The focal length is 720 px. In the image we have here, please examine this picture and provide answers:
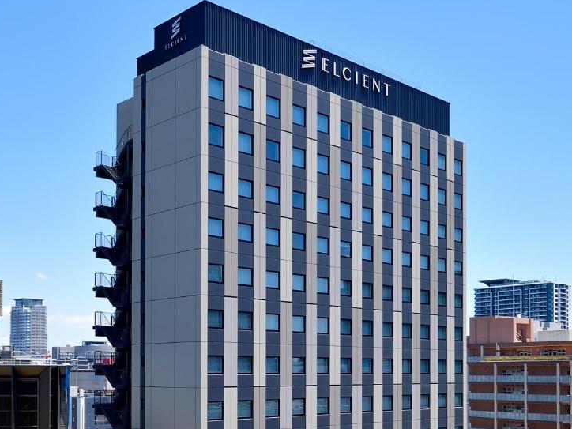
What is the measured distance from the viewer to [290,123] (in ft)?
234

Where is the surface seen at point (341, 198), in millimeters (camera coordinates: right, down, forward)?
(5866, -1663, 75570)

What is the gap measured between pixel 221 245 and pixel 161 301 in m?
8.17

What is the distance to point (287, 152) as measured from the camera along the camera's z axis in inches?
2778

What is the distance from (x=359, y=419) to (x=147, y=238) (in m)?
28.6

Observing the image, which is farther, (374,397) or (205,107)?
(374,397)

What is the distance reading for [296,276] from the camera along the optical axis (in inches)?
2763

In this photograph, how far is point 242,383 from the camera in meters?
64.3

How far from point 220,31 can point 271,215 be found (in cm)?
1783

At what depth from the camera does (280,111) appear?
70.5 m

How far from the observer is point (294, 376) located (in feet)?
225

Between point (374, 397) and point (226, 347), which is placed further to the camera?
point (374, 397)

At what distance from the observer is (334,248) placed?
7407 cm

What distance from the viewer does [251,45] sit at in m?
70.0

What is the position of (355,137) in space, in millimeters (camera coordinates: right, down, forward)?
(7540, -8256, 77536)

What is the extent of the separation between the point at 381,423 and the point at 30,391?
37608mm

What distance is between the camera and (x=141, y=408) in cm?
6752

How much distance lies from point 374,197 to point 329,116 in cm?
1064

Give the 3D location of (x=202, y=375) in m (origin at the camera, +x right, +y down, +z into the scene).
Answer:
(-7.12, 13.77, 61.09)

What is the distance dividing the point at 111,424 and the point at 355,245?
30.9 m
